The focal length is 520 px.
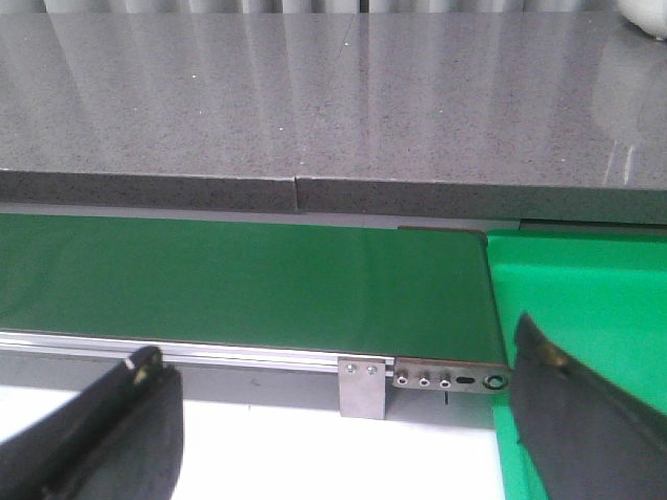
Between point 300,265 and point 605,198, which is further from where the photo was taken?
point 605,198

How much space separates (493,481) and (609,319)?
0.201m

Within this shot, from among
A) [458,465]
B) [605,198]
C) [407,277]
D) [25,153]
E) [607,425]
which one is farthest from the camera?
[25,153]

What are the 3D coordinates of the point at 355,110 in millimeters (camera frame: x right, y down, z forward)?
(26, -171, 633)

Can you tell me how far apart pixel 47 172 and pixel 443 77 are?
0.508m

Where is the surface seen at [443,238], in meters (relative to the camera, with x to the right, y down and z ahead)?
(0.098, -0.010, 0.461)

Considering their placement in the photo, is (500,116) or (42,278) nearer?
(42,278)

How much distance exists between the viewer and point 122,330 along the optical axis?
1.277 feet

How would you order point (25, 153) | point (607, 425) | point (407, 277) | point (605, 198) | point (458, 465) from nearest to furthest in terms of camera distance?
point (607, 425)
point (458, 465)
point (407, 277)
point (605, 198)
point (25, 153)

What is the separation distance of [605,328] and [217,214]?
386mm

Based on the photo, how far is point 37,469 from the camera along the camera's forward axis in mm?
70

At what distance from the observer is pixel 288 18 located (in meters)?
0.991

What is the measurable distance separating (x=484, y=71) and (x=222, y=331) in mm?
548

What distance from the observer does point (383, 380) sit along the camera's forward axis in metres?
0.372

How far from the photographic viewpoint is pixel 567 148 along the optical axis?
1.757 feet

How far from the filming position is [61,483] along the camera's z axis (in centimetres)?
7.2

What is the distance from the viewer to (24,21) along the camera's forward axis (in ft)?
3.398

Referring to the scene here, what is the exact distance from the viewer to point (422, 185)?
49.8cm

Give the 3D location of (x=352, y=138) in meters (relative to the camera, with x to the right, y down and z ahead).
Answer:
(0.022, -0.125, 0.574)

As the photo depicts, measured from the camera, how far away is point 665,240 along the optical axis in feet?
1.667

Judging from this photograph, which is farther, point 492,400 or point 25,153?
point 25,153

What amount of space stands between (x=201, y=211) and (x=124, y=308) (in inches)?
6.42

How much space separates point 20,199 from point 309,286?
356 mm
